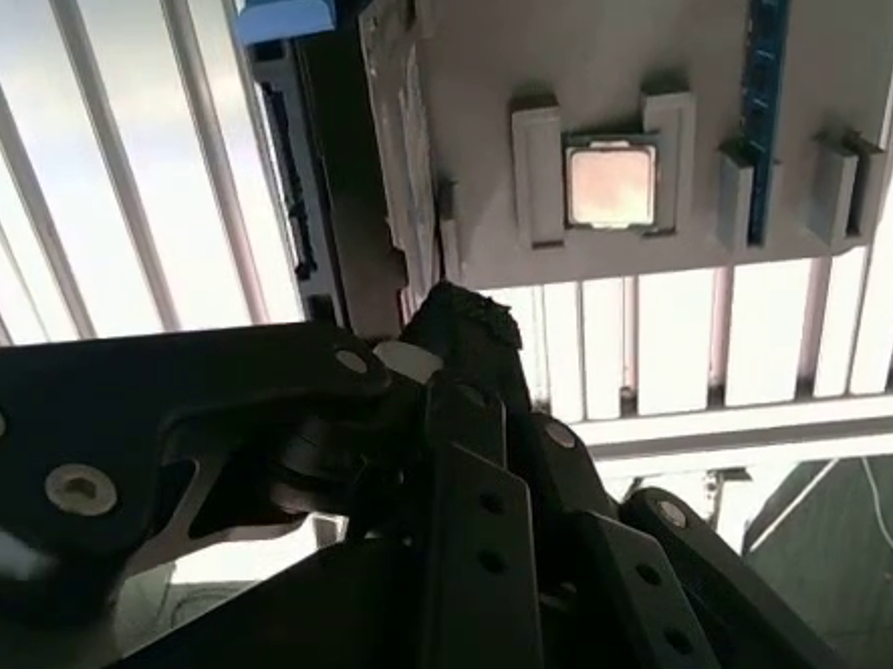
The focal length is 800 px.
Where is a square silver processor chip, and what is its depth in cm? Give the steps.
Position in the image: (609, 174)
Opposite edges: (611, 140), (611, 228)
Size in the image = 228 − 140 = 88 px
Actual size ≈ 3.3 cm
Distance from the camera = focal length × actual size ÷ size in the image = 800 × 3.3 ÷ 88 = 30.0 cm
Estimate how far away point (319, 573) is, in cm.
8.2
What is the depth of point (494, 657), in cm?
7.2
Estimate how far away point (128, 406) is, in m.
0.085
